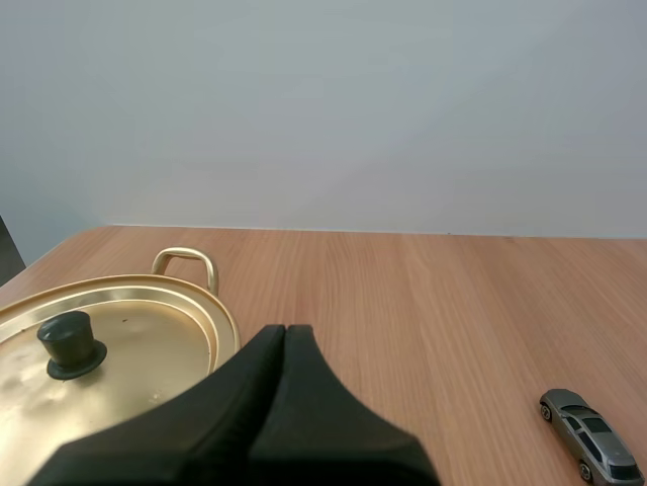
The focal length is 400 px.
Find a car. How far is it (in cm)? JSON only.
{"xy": [608, 463], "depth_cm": 21.7}
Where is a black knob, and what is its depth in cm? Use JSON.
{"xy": [66, 336], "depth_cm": 18.3}
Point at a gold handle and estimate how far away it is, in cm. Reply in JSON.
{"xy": [165, 255], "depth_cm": 28.6}
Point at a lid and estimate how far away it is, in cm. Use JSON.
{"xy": [99, 349], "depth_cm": 20.3}
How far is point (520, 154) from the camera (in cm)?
45.0
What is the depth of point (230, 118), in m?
0.44
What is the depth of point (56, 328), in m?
0.19
